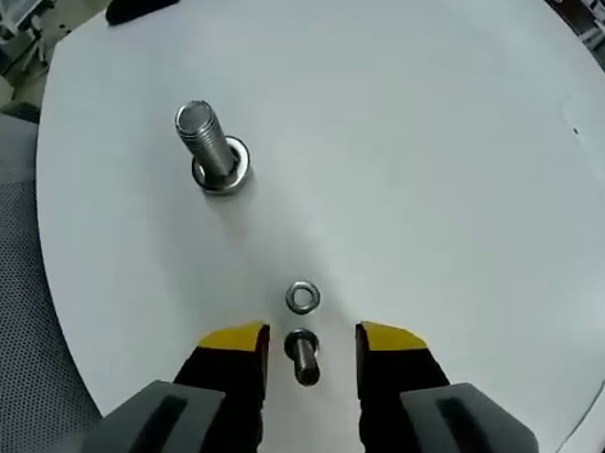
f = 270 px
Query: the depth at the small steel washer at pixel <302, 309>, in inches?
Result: 6 inches.
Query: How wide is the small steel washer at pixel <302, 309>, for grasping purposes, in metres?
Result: 0.02 metres.
